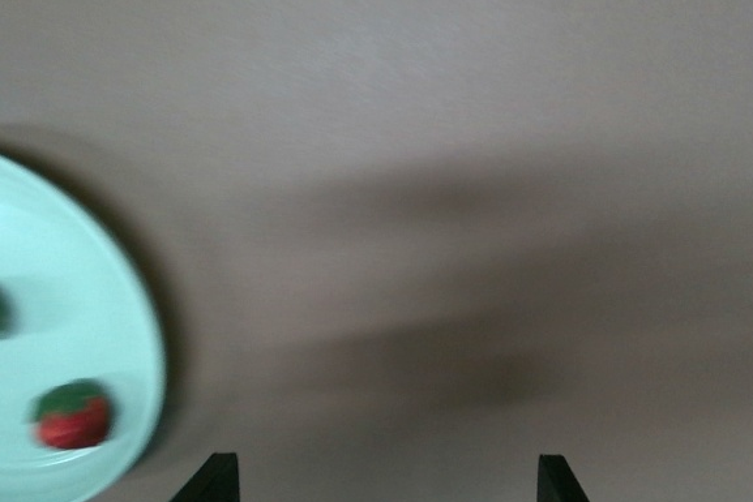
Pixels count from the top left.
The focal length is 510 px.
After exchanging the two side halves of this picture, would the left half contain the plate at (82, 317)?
no
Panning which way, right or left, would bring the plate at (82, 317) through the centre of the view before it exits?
left
